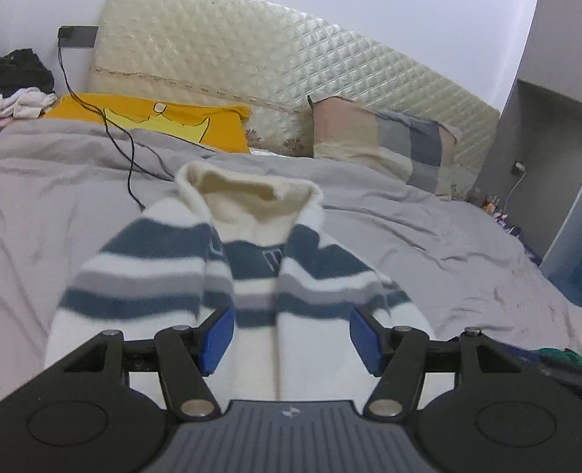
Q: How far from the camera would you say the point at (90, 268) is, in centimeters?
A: Its depth is about 35.2 cm.
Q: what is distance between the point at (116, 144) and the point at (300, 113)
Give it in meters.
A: Close to 0.725 m.
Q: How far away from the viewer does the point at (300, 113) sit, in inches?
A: It's 45.7 in away.
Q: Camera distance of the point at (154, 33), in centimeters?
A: The camera is 89.4 cm from the point at (154, 33).
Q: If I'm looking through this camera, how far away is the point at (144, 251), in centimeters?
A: Roughly 39.6 cm from the viewpoint.
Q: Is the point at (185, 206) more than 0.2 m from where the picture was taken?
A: Yes
